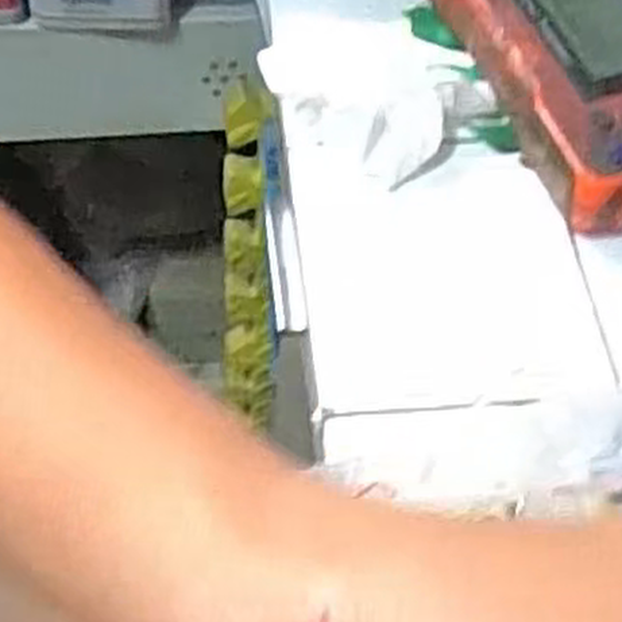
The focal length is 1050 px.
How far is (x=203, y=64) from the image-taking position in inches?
26.53

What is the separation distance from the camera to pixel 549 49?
40.0 cm

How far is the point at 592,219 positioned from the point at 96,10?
376mm

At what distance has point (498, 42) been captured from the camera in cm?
40.1

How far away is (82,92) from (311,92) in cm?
32.8

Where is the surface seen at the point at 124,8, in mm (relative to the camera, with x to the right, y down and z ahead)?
(-112, -182, 629)

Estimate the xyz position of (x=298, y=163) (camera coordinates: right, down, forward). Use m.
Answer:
(-0.005, -0.058, 0.413)

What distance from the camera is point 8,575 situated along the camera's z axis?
158mm

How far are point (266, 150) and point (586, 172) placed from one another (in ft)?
1.00

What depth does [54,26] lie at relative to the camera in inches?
25.17

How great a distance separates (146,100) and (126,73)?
27mm

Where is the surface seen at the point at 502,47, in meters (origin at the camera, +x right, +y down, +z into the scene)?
(0.074, -0.102, 0.399)

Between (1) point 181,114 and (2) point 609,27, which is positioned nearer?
(2) point 609,27

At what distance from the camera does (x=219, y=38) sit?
658mm

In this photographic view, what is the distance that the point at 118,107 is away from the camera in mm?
705

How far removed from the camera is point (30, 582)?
0.502ft

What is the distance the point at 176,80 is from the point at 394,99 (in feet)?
1.06

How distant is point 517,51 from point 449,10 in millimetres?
45

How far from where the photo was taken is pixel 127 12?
0.63 metres
